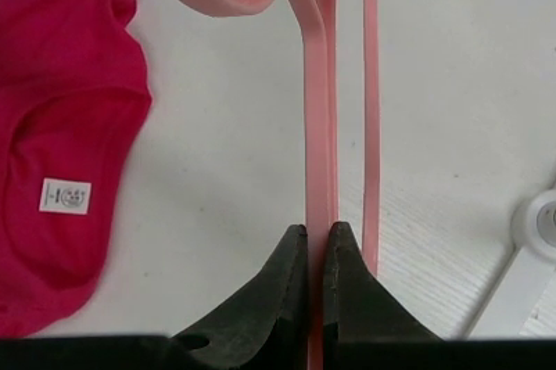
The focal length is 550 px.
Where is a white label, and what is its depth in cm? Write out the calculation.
Position in the image: (64, 196)
Opposite edges: (42, 194), (89, 200)
Size in the image = √((89 - 42)² + (200 - 194)²) = 47 px
Actual size ≈ 3.5 cm
Distance = focal length × actual size / size in the image = 550 × 3.5 / 47 = 41.0 cm
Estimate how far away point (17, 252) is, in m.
0.390
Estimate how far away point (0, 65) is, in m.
0.425
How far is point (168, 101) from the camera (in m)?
0.451
